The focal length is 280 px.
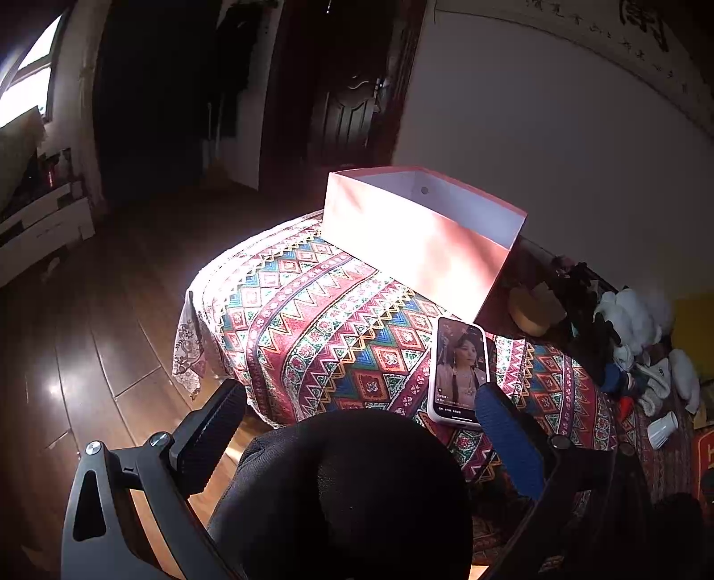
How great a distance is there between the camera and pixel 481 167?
843 mm

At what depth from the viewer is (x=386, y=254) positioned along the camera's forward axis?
416 mm

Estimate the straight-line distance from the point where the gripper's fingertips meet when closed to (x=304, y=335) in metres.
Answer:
0.22

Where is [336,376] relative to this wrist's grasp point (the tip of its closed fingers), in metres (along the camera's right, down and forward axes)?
(-0.024, 0.050, 0.175)

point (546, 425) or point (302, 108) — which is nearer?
point (546, 425)

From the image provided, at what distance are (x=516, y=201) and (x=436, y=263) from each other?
0.71 metres

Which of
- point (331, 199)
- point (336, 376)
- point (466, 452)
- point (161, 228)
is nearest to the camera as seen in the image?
point (466, 452)

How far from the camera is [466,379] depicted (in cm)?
27.0

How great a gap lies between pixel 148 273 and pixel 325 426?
1.24m

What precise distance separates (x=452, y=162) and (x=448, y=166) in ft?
0.07

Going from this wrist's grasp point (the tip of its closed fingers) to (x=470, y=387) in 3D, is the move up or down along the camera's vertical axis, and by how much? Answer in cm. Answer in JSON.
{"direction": "down", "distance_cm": 5.5}

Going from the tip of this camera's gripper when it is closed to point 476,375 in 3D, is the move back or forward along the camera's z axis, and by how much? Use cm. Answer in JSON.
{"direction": "forward", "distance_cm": 14.6}

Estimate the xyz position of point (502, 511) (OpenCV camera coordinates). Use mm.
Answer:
(155, 224, 200)

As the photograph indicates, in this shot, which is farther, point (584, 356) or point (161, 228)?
point (161, 228)

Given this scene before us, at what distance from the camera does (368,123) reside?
2006 millimetres

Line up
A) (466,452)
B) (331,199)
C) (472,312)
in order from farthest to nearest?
1. (331,199)
2. (472,312)
3. (466,452)

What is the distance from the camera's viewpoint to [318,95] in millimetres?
1425

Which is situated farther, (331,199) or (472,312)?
(331,199)

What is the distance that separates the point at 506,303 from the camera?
1.373 ft

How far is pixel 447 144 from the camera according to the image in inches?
34.52

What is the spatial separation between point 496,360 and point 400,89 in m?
1.07

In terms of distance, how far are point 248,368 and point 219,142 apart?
2.01 m

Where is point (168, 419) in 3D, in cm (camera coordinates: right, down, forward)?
(-50.2, 31.3, 55.5)

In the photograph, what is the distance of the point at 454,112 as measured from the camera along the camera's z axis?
2.605 ft

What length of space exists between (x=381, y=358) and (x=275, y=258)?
0.25m

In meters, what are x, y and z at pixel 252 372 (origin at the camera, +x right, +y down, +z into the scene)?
(-0.159, 0.108, 0.388)

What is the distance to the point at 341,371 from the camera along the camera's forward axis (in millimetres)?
307
